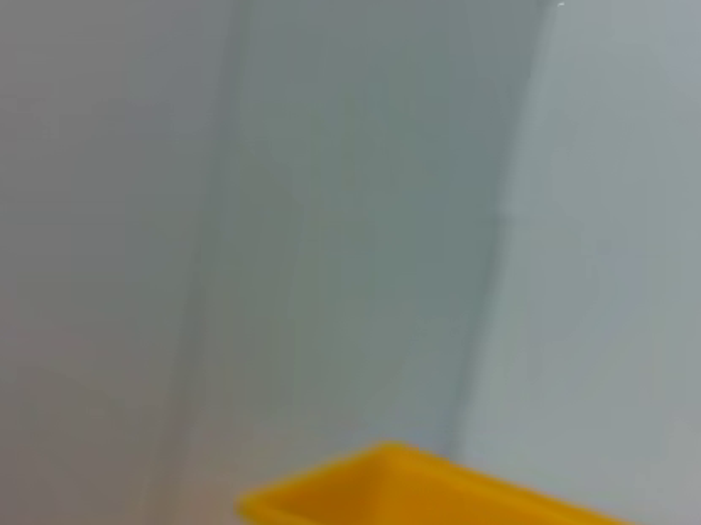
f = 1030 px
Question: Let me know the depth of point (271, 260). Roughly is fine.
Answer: Maybe 0.56 meters.

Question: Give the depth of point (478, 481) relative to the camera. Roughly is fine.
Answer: 0.56 meters or so.

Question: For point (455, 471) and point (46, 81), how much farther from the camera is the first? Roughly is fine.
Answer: 0.17 meters farther.

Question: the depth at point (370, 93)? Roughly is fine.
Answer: Roughly 0.61 meters from the viewpoint.

